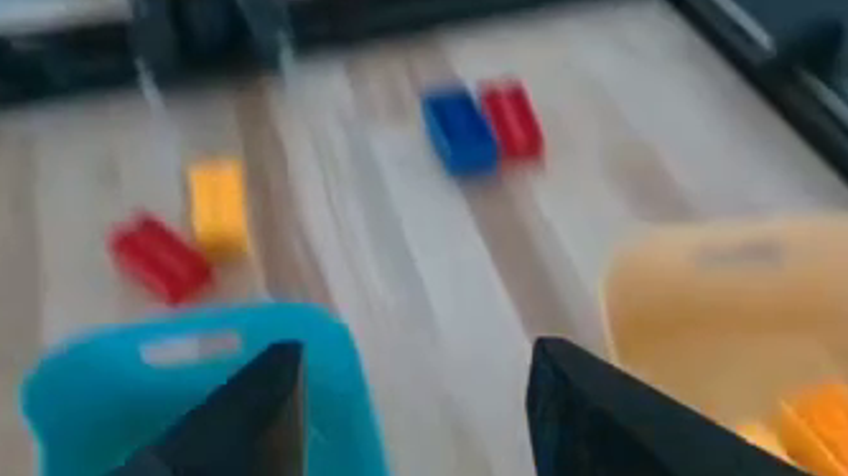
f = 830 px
### Say right or left: which way should the red block near (161, 260) move to be centred horizontally in this photo?
right

### Quick question: if the gripper goes left, does it move away from the teal bin near (115, 385)?
no

### If the teal bin near (115, 385) stays put, which way does the orange bin near (762, 309) go to reach it, right or left?
left

### Does the orange bin near (762, 309) need to move down or up in the image so that it reaches the teal bin near (115, 385)?
down

### To be placed on the red block near (161, 260), does the teal bin near (115, 385) have to go down or up in the frame?
up

